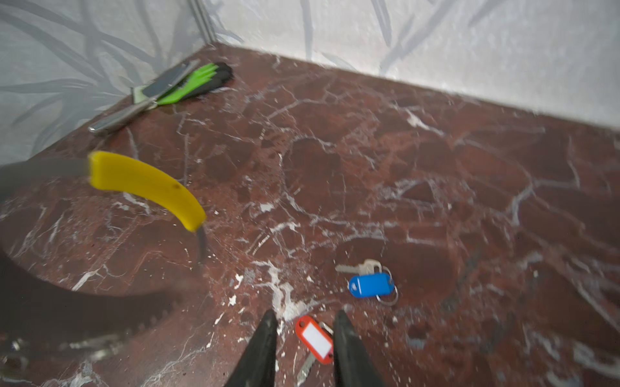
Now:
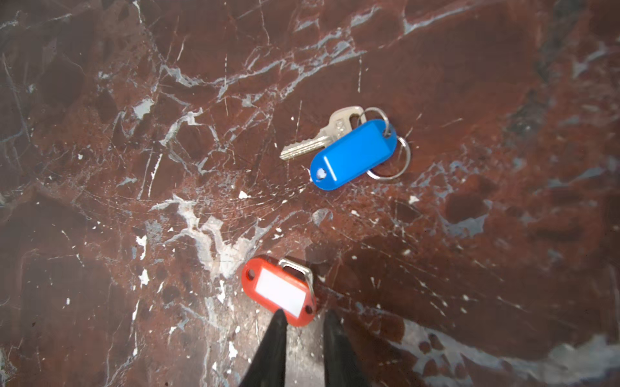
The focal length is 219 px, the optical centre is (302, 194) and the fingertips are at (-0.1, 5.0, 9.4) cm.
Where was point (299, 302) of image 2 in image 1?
[326, 350]
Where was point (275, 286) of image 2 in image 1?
[314, 336]
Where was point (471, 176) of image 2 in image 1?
[422, 319]
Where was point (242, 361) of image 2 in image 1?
[280, 375]
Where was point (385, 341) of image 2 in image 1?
out of view
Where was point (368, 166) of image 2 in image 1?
[378, 293]
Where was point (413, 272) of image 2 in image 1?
[387, 356]
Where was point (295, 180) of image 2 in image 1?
[339, 283]
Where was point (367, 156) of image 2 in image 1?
[378, 288]
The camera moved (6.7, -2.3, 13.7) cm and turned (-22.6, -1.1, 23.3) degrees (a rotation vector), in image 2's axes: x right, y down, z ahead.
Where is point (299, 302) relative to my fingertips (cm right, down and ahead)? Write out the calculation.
Same point in image 1: (326, 350)
Lens distortion: small, but non-square pixels can throw off triangulation
Depth by eye ≈ 11.6 cm
Right of the camera ≈ -0.2 cm
Down from the camera ≈ 5.4 cm
Offset = (right, down, depth) - fingertips = (-0.2, 5.4, 11.6) - (-0.1, 5.0, 9.4) = (-0.1, 0.4, 2.2) cm
If I closed now, would that point be between the fingertips? no
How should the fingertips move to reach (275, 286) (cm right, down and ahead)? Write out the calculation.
Same point in image 1: (314, 336)
Lens distortion: small, but non-square pixels can throw off triangulation
Depth by eye ≈ 12.2 cm
Right of the camera ≈ -1.5 cm
Down from the camera ≈ 4.8 cm
Offset = (right, down, depth) - fingertips = (-1.5, 4.8, 12.2) - (-0.1, 5.0, 9.4) = (-1.4, -0.2, 2.8) cm
If I closed now, would that point be between the fingertips? no
